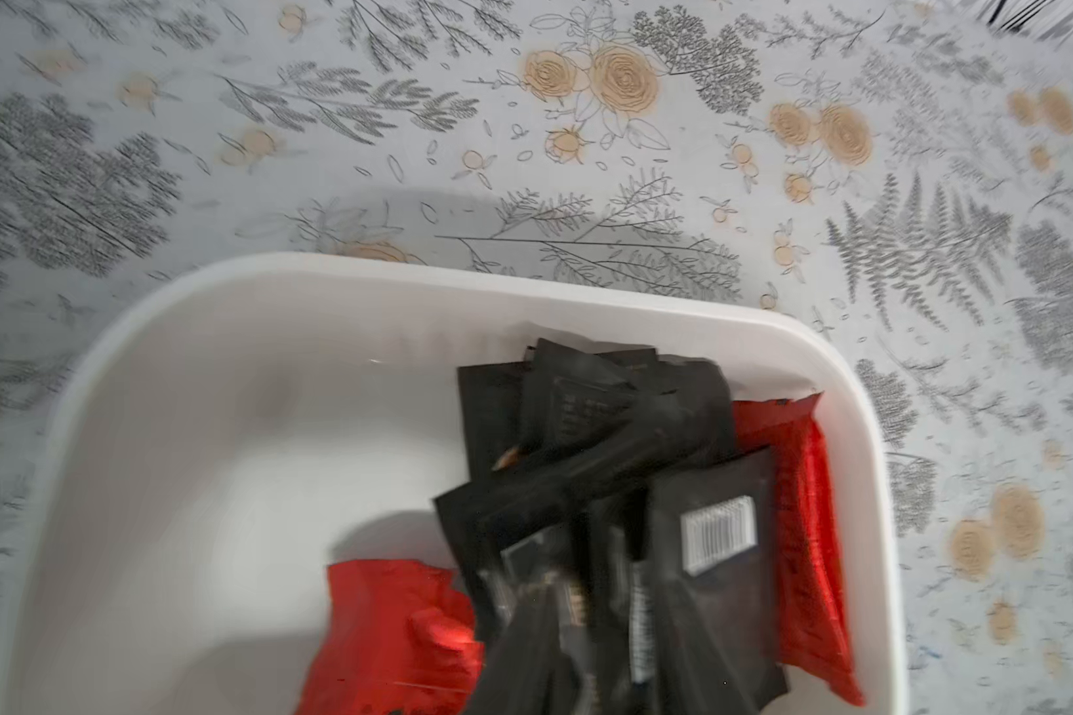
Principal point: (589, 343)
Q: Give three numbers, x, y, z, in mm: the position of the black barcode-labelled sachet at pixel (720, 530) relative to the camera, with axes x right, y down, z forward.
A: (41, 56, 148)
